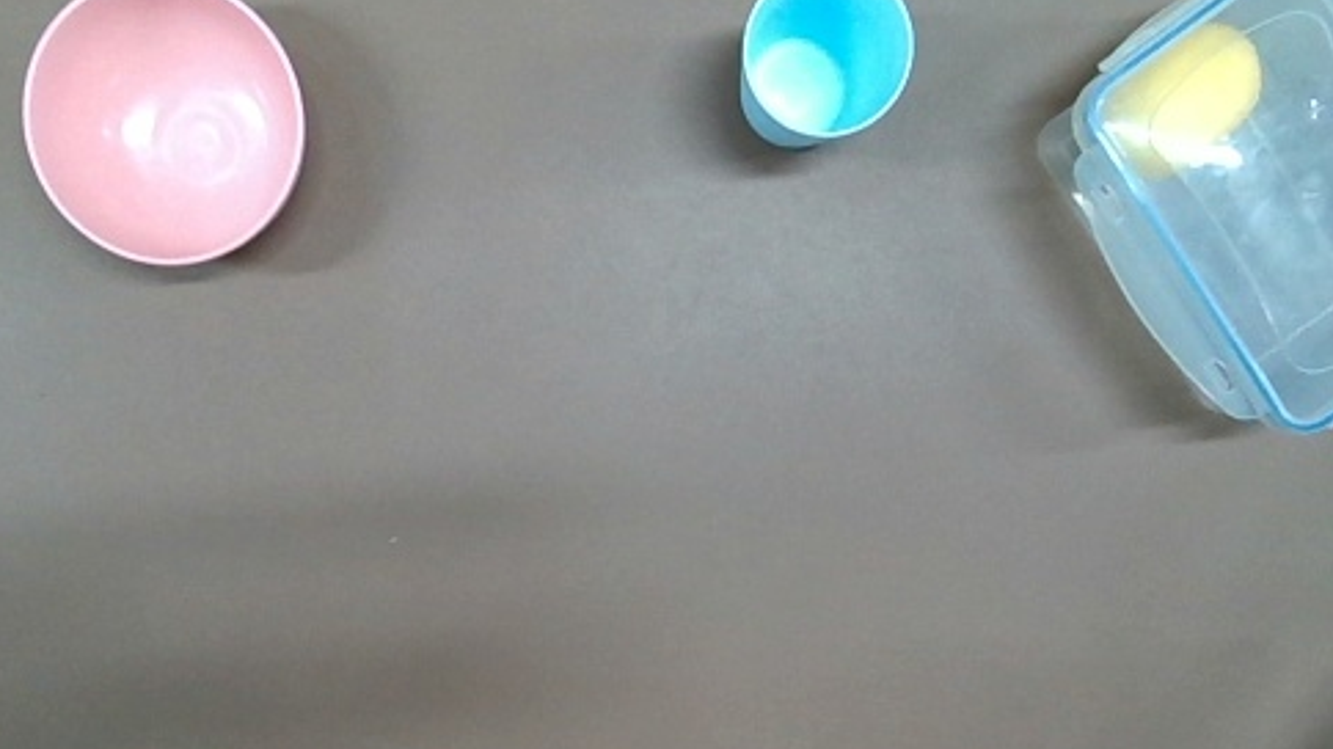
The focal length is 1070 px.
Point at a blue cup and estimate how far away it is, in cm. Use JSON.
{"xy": [827, 48], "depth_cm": 54.2}
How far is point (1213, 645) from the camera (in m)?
0.60
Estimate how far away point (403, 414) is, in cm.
57.7
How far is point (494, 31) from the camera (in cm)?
54.7
